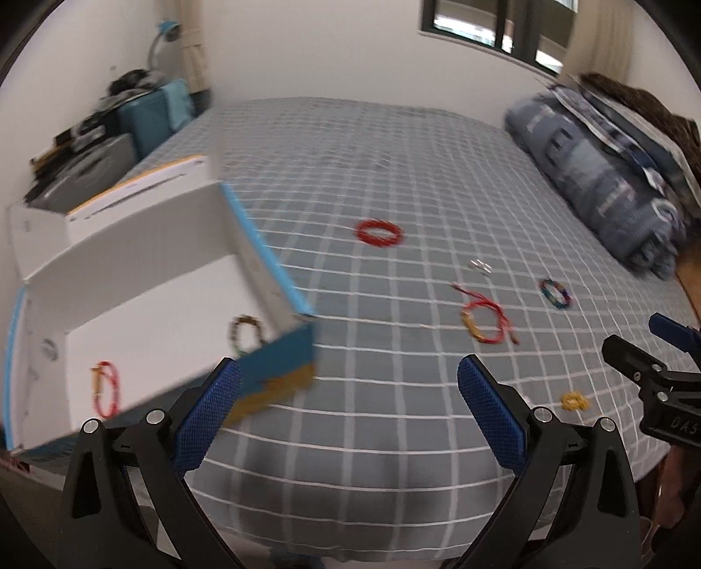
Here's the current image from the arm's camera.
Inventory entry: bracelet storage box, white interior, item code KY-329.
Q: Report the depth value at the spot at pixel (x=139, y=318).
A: 276 mm
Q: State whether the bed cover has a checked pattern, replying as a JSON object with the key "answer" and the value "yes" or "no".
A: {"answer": "yes"}
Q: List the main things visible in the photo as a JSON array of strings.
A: ["open cardboard box", "bracelets", "grey checked bed cover", "folded bedding", "window", "curtains", "suitcase", "black and blue robot grippers"]
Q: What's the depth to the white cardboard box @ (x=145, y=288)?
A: 301 mm
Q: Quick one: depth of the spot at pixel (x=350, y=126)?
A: 833 mm
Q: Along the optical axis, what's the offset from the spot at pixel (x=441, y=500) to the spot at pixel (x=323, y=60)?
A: 675 mm
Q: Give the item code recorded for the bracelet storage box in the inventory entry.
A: The item code for the bracelet storage box is KY-329.
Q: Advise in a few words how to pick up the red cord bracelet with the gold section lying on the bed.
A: Pinch the cord gently and lift slowly.
